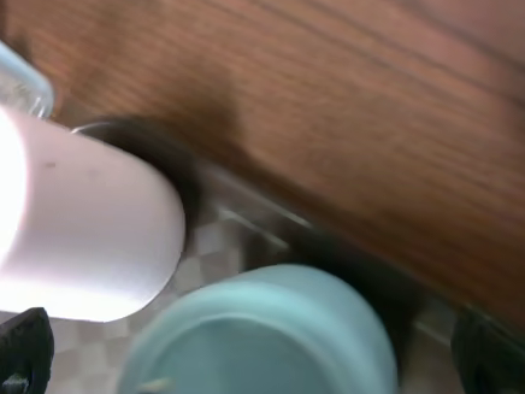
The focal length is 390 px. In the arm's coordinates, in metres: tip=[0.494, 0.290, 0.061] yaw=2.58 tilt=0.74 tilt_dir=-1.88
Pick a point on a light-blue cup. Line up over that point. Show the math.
Light-blue cup: at (258, 343)
Going straight down, the gripper lands at: (253, 340)
Error right in the image ≈ 0.005 m
Error up in the image ≈ 0.001 m
Image right, in the arm's axes = (cos(yaw), sin(yaw)) = (cos(2.58), sin(2.58)) = (-0.846, 0.533)
Image up, in the arm's axes = (-sin(yaw), cos(yaw)) = (-0.533, -0.846)
Move = error right · image right + error up · image up = 0.005 · (-0.846, 0.533) + 0.001 · (-0.533, -0.846) = (-0.005, 0.002) m
Goal = tip + move = (0.494, 0.290) + (-0.005, 0.002) = (0.489, 0.292) m
Length of the move = √((-0.005)² + 0.002²) = 0.005 m
Lined up before the move (within 0.02 m)? 0.005 < 0.02, so yes
